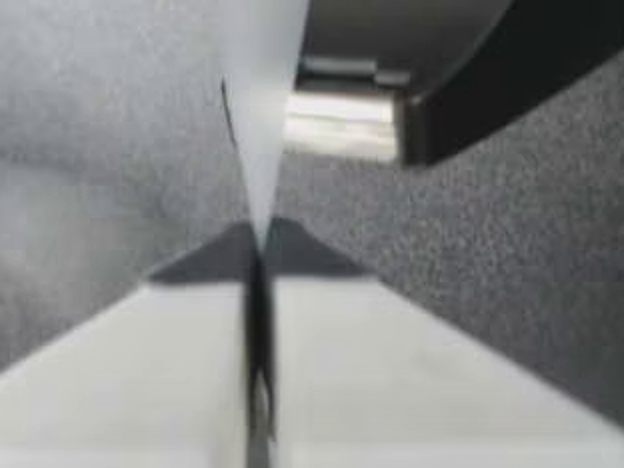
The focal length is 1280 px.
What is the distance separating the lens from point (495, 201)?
0.238 meters

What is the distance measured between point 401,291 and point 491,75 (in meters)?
0.100

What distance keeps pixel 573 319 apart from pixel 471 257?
0.023m

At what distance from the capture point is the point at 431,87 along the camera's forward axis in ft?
0.527

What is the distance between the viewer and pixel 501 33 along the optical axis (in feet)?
0.542

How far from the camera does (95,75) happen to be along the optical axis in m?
0.302

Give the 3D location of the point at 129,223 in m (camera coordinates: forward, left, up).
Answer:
(0.311, 0.045, 0.003)

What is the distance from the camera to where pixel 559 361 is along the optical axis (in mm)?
240

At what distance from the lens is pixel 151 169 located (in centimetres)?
29.9

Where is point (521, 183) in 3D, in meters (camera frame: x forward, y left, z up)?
(0.233, -0.038, 0.009)

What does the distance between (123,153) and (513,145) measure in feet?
0.358

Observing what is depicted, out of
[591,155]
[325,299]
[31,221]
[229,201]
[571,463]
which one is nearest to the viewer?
[571,463]

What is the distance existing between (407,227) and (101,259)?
0.100 meters

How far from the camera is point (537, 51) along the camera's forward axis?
17.0 centimetres

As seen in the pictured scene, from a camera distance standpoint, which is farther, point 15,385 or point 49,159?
point 49,159

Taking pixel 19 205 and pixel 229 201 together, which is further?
pixel 19 205

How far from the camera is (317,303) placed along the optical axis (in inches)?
3.74

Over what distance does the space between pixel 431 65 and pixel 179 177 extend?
138mm

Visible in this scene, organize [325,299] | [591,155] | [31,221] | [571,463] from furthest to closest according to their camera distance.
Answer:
[31,221]
[591,155]
[325,299]
[571,463]

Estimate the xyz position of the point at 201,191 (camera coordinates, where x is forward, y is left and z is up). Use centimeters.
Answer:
(29.0, 2.5, 1.0)

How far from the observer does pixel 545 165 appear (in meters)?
0.228

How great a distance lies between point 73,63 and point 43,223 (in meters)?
0.050
